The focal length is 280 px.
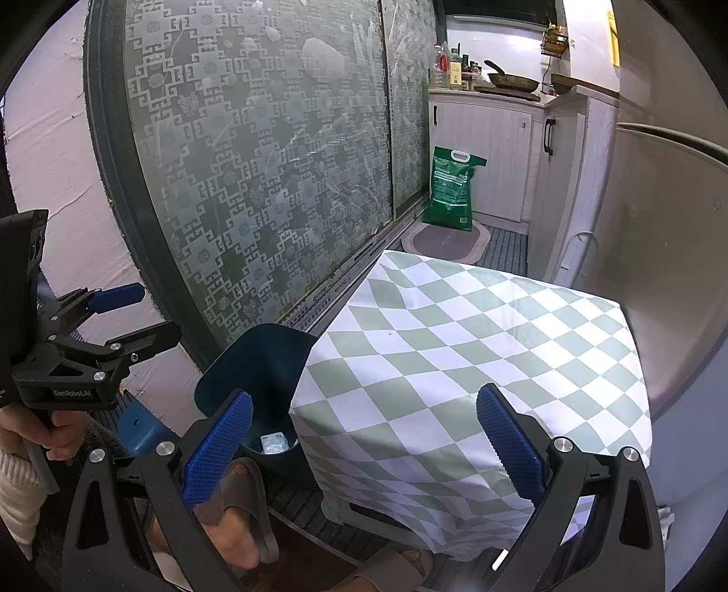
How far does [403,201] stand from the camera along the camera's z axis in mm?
1322

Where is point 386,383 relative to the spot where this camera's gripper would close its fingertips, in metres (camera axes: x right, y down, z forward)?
(0.016, 0.018, 0.066)

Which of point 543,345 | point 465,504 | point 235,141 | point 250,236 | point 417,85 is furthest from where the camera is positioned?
point 417,85

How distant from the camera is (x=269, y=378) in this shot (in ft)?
1.876

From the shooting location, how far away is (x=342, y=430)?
0.191m

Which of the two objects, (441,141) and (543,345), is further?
(441,141)

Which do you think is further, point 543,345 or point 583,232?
point 583,232

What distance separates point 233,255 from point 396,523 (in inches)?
22.34

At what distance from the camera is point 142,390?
13.97 inches

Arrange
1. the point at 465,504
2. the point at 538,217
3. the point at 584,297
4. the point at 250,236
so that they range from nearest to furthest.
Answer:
1. the point at 465,504
2. the point at 584,297
3. the point at 250,236
4. the point at 538,217

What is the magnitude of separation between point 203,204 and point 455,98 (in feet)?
4.203

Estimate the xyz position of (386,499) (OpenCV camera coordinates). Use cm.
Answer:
(2.3, 18.9, 22.7)

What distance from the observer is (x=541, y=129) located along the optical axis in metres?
0.906

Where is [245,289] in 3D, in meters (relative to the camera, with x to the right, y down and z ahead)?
(-0.265, -0.040, 0.590)

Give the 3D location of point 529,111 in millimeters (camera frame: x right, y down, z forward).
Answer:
(773, -909, 885)

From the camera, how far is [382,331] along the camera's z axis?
245 mm

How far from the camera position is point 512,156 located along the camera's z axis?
3.550 ft

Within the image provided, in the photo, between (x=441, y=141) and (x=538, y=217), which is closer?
(x=538, y=217)

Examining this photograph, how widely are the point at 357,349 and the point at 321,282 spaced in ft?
2.124

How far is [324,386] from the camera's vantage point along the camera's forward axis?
207 mm

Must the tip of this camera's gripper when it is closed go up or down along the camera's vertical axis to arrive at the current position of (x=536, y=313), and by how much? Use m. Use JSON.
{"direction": "up", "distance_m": 0.030}

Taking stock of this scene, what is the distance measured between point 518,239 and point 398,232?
0.646m

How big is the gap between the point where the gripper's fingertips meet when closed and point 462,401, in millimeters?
88

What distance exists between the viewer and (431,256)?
3.824 feet

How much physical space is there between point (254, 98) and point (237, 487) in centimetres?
81.3

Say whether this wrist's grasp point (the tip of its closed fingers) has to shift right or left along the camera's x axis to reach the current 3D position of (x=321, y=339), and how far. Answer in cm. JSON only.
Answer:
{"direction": "left", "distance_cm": 3.5}

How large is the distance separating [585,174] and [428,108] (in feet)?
3.516
